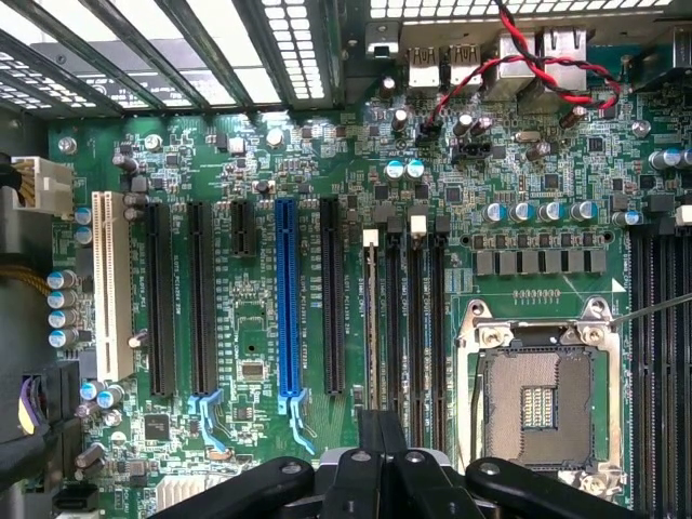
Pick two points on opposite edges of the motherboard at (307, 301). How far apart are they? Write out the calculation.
True span: about 27.0 cm
Opposite edges: (55, 308), (632, 294)
Span in pixels = sqrt((632 - 55)^2 + (308 - 294)^2) = 577 px
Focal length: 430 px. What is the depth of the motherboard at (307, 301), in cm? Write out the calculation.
Distance = focal length * true span / span in pixels = 430 * 27.0 / 577 = 20.1 cm
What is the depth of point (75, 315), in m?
0.203
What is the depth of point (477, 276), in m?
0.200
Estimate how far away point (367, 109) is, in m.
0.201
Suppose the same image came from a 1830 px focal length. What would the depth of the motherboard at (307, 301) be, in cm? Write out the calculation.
Distance = focal length * true span / span in pixels = 1830 * 27.0 / 577 = 85.6 cm
